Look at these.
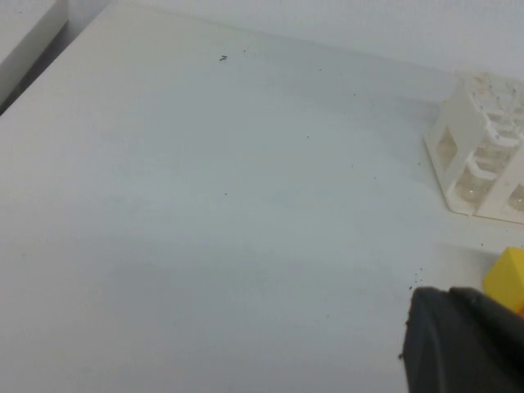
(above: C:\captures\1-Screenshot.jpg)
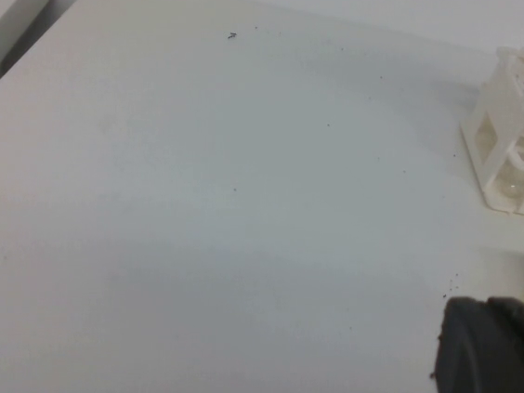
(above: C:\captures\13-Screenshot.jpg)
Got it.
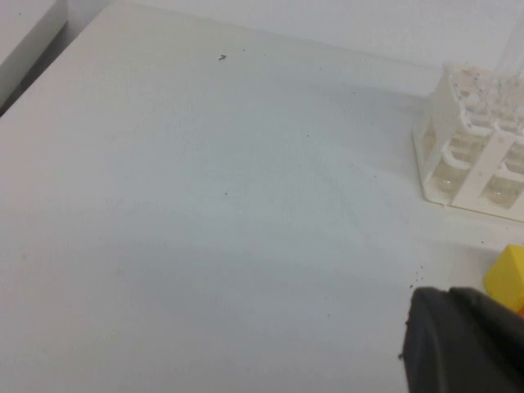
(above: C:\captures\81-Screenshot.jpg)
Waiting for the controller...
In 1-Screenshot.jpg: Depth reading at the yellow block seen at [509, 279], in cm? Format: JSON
{"value_cm": 31.2}
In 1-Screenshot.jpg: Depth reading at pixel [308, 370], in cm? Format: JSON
{"value_cm": 25.6}
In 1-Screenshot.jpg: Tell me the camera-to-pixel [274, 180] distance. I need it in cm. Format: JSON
{"value_cm": 38.8}
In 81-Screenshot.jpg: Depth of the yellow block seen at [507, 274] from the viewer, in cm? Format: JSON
{"value_cm": 31.6}
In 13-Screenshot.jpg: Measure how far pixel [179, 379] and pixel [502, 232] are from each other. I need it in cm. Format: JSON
{"value_cm": 23.2}
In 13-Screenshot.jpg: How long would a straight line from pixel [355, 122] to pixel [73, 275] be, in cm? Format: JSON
{"value_cm": 25.5}
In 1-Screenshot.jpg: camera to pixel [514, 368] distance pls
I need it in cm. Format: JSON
{"value_cm": 8.0}
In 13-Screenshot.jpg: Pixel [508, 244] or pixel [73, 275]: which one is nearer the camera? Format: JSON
{"value": "pixel [73, 275]"}
